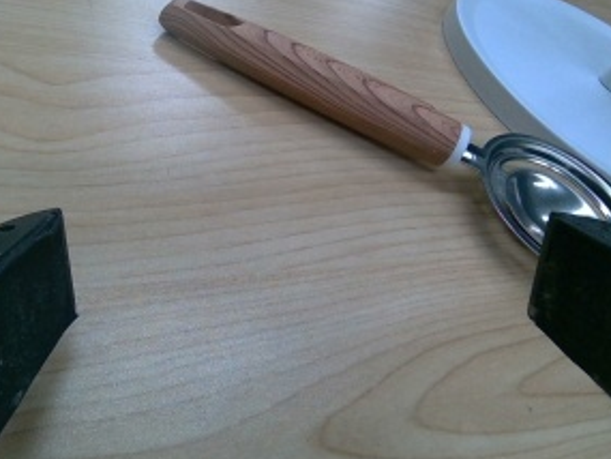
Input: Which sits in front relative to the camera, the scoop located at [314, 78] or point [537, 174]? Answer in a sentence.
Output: Checking the scoop located at [314, 78] against point [537, 174], the one with less depth is the scoop located at [314, 78].
